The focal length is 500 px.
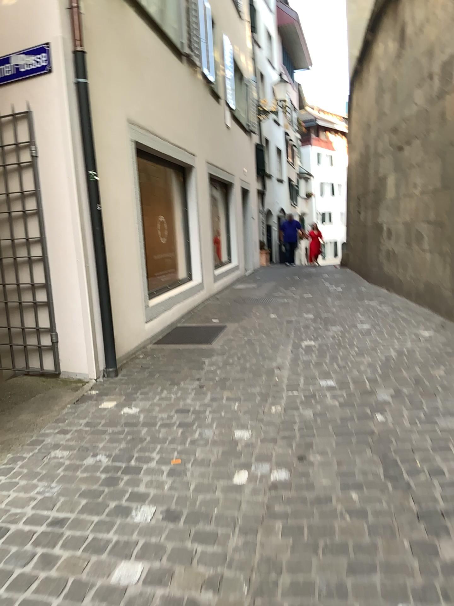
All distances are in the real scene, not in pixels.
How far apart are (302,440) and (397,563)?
105 centimetres

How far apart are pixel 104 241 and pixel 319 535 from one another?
294 cm

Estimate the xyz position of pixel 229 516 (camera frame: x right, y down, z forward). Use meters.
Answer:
(0.01, 0.93, 2.14)

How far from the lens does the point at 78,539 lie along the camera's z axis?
199 cm

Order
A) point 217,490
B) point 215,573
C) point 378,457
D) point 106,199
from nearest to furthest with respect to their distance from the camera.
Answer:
point 215,573
point 217,490
point 378,457
point 106,199

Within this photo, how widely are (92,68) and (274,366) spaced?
2808 mm

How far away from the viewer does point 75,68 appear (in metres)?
3.85

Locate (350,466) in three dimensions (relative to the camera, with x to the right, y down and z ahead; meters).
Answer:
(0.61, 0.83, 2.46)

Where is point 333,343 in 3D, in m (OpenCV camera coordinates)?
(1.01, 0.44, 4.76)

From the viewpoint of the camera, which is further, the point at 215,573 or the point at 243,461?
the point at 243,461

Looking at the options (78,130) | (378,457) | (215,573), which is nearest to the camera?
(215,573)

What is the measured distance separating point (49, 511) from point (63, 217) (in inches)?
94.3

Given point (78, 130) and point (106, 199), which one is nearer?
point (78, 130)

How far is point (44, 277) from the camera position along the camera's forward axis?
4.12m

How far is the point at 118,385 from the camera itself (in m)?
3.95

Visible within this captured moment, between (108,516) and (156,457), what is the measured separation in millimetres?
549

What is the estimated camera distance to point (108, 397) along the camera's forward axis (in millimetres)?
3664

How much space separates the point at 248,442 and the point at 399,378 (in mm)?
1392

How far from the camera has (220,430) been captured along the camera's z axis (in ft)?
9.82

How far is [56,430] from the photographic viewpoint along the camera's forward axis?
307 cm

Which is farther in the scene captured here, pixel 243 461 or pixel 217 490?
pixel 243 461

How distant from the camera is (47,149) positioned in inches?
153

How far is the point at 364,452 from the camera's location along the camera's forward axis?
2588 millimetres
